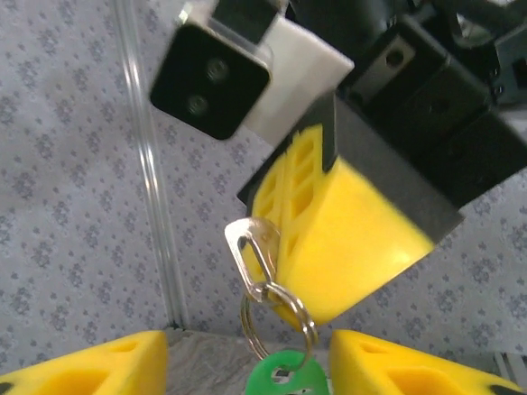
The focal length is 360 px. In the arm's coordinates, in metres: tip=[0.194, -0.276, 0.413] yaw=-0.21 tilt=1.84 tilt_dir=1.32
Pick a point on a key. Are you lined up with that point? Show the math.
Key: pixel (252, 252)
Going straight down, the gripper lands at: (247, 350)
Gap right in the image ≈ 0.004 m
Gap up in the image ≈ 0.008 m
Image right, in the arm's axes = (cos(yaw), sin(yaw)) = (cos(-0.21), sin(-0.21)) = (0.978, -0.208)
Image up, in the arm's axes = (-sin(yaw), cos(yaw)) = (0.208, 0.978)
Move = gap right * image right + gap up * image up = 0.004 * (0.978, -0.208) + 0.008 * (0.208, 0.978) = (0.006, 0.007) m
New position = tip + move = (0.194, -0.276) + (0.006, 0.007) = (0.200, -0.269) m
Distance to move = sqrt(0.006^2 + 0.007^2) = 0.009 m
Lined up (within 0.02 m)? 0.009 < 0.02, so yes
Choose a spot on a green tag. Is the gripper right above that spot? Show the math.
Green tag: pixel (291, 392)
Going straight down, the gripper lands at: (247, 350)
Gap right in the image ≈ 0.010 m
Gap up in the image ≈ -0.005 m
Image right, in the arm's axes = (cos(yaw), sin(yaw)) = (cos(-0.21), sin(-0.21)) = (0.978, -0.208)
Image up, in the arm's axes = (-sin(yaw), cos(yaw)) = (0.208, 0.978)
Move = gap right * image right + gap up * image up = 0.010 * (0.978, -0.208) + (-0.005) * (0.208, 0.978) = (0.009, -0.007) m
New position = tip + move = (0.194, -0.276) + (0.009, -0.007) = (0.203, -0.283) m
Distance to move = sqrt(0.009^2 + (-0.007)^2) = 0.011 m
Lined up (within 0.02 m)? 0.011 < 0.02, so yes
